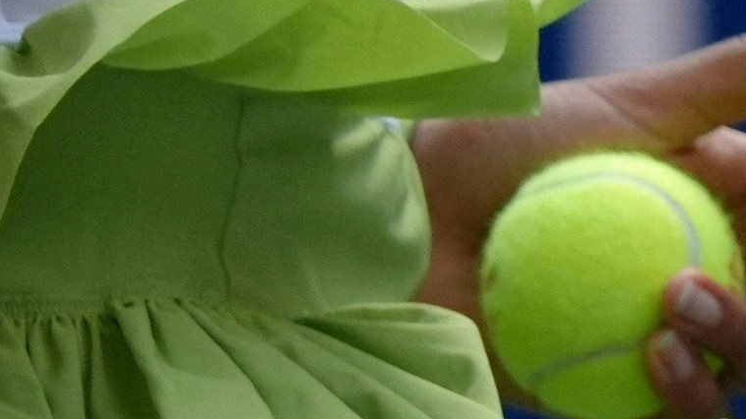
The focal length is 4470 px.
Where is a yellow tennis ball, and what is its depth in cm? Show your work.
Position in the image: (597, 277)
Edge pixels: (536, 398), (659, 160)
Span in pixels = √((659 - 536)² + (398 - 160)²) = 268 px
True span ≈ 6.6 cm
Depth = focal length · true span / span in pixels = 4470 · 6.6 / 268 = 110.1 cm
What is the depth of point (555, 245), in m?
1.087
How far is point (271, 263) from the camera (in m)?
0.858
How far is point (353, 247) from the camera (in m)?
0.881
